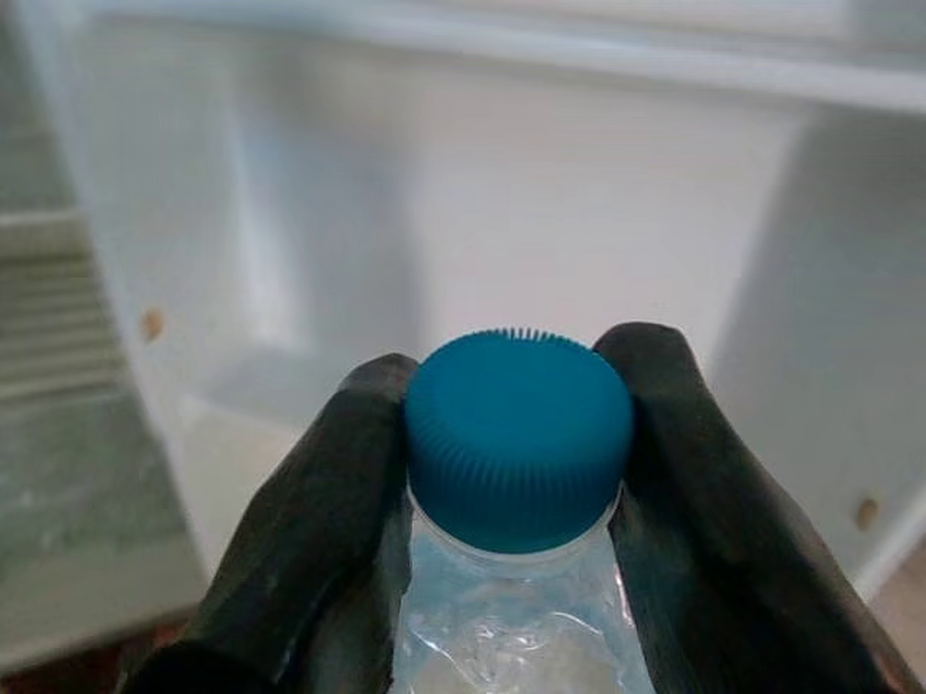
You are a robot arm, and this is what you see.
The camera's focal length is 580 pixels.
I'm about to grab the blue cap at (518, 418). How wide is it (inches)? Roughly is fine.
1 inch
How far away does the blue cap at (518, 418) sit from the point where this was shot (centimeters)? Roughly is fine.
7 centimeters
